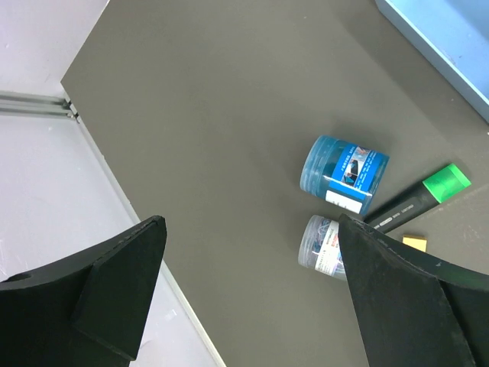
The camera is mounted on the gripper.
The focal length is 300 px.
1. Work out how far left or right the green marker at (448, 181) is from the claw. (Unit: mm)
192 to the right
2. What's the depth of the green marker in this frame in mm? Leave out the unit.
285
